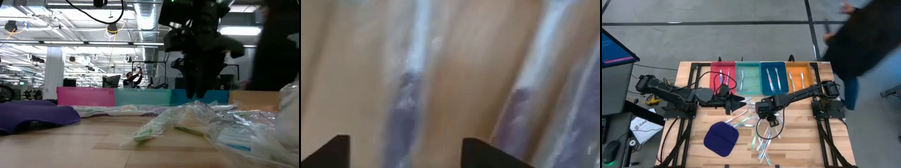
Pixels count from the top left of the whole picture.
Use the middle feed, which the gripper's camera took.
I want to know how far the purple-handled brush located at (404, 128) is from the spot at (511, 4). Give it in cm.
6.3 cm.
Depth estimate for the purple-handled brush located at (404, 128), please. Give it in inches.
5.7 in.
